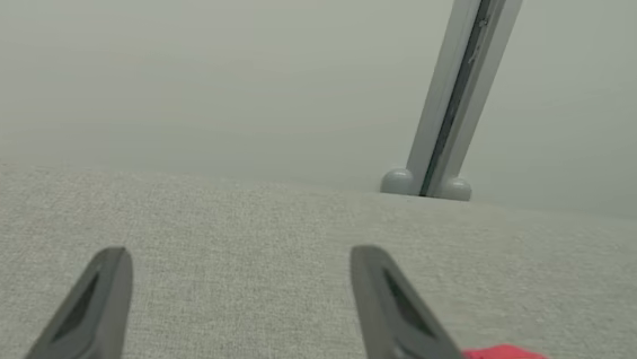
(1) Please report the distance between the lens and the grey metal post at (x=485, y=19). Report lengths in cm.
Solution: About 68.3 centimeters
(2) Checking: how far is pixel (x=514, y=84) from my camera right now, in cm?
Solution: About 70.0 centimeters
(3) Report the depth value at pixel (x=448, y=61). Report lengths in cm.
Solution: About 69.2 centimeters
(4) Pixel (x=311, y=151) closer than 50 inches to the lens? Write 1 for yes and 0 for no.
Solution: 1
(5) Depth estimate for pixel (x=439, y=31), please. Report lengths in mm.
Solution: About 672 millimeters
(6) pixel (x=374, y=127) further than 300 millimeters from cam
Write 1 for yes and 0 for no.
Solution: 1
